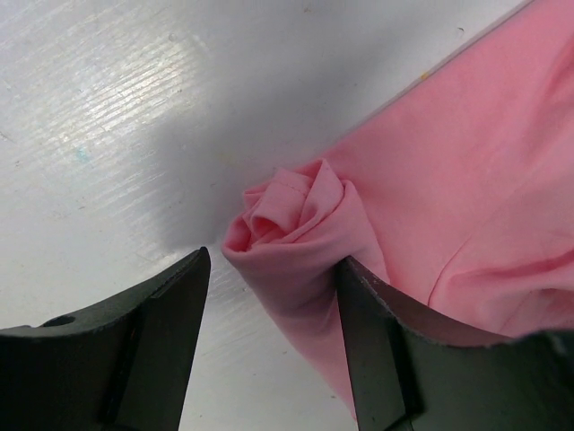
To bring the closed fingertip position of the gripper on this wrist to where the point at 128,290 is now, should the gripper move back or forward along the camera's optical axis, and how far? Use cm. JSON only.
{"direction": "back", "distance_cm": 5.1}

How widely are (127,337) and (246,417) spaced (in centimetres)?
16.9

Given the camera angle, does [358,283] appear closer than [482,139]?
Yes

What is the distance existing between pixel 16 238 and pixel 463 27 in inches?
8.12

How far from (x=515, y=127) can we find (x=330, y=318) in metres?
0.122

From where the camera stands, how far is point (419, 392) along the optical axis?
0.199ft

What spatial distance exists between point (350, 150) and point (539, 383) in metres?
0.128

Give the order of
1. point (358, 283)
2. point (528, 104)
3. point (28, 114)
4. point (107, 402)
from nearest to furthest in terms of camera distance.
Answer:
point (107, 402), point (358, 283), point (28, 114), point (528, 104)

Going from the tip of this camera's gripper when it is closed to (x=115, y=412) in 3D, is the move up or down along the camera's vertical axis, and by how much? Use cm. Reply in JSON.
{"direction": "down", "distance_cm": 2.3}

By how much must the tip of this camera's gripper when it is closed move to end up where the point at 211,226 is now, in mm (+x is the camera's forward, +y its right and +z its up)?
(10, -28, 14)

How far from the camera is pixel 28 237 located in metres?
0.148

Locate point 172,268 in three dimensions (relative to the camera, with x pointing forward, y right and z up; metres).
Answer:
(0.121, -0.039, -0.017)

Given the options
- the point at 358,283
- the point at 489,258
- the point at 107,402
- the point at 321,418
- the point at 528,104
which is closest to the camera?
the point at 107,402

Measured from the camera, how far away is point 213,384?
199mm

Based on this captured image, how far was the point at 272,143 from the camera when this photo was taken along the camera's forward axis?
0.489 ft

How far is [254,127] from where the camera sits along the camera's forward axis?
145 millimetres

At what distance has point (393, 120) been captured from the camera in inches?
5.99

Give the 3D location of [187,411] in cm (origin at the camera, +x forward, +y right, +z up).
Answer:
(20.4, -5.7, -11.4)

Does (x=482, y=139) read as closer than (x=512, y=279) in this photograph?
Yes

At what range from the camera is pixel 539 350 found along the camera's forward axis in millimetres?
36

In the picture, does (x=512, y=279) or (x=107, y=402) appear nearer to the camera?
(x=107, y=402)

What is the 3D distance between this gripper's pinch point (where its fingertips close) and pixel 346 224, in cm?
3.5

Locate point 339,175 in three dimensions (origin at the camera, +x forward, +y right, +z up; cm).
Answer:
(15.8, 2.4, 1.9)

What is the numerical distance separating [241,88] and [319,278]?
0.084 metres

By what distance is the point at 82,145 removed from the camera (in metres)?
0.137

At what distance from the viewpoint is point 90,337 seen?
0.203 ft

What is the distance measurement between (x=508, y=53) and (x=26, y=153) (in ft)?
0.661
